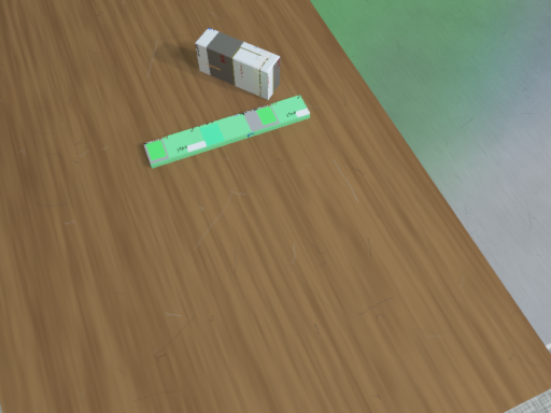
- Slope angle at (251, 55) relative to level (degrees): 0 degrees
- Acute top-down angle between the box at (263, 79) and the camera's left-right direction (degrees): 29 degrees
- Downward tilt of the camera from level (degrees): 61 degrees
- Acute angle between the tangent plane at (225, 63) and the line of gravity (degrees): 0 degrees
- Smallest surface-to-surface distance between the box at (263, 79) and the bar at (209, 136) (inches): 0.3 in
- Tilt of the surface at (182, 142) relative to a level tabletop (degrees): 0 degrees
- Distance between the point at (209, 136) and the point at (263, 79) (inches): 2.2 in
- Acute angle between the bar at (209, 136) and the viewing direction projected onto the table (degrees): 68 degrees
